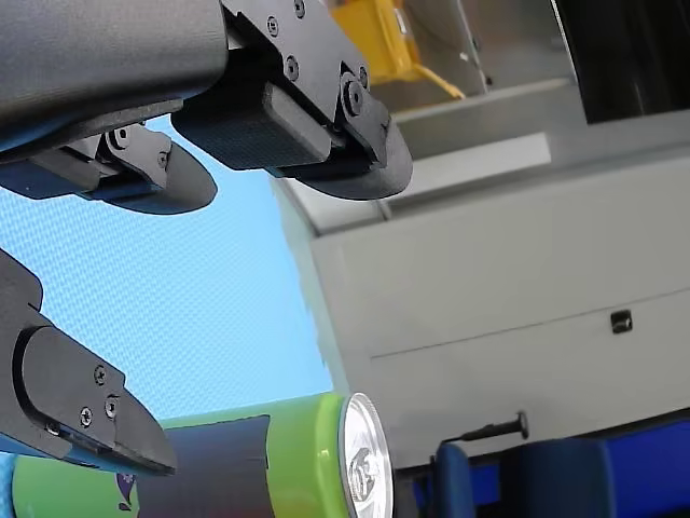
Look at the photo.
- the spot at x=385, y=430/the spot at x=472, y=52 farther from lens: The spot at x=385, y=430.
- distance from the spot at x=472, y=52 to the spot at x=385, y=430: 1.5 metres.
- range to the spot at x=340, y=364: 2.8 metres.
- measured depth of the spot at x=523, y=100: 2.5 metres.
